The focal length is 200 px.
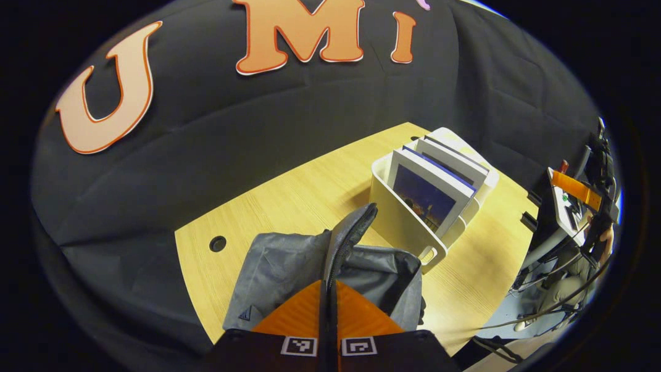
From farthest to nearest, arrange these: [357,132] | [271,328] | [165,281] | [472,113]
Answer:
[472,113]
[357,132]
[165,281]
[271,328]

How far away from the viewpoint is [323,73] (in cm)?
47.5

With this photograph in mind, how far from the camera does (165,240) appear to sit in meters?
0.466

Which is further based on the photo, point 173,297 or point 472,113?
point 472,113

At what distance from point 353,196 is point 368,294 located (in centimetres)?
32.6

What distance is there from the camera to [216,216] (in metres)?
0.543

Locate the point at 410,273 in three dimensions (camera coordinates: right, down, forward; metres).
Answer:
(0.163, 0.194, 0.335)

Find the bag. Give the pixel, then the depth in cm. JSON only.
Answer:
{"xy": [300, 268], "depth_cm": 38.6}

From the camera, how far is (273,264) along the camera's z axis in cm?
39.5

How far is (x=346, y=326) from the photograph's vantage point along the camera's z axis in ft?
0.246

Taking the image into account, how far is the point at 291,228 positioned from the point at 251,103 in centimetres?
38.1

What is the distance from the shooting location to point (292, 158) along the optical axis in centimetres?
64.7

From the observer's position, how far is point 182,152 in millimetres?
373

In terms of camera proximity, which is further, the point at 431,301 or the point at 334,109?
the point at 334,109

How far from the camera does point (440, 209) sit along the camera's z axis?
1.036 feet

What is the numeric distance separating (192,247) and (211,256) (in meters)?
0.088

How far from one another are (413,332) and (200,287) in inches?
21.13

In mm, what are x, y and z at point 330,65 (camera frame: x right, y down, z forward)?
(4, -394, 464)
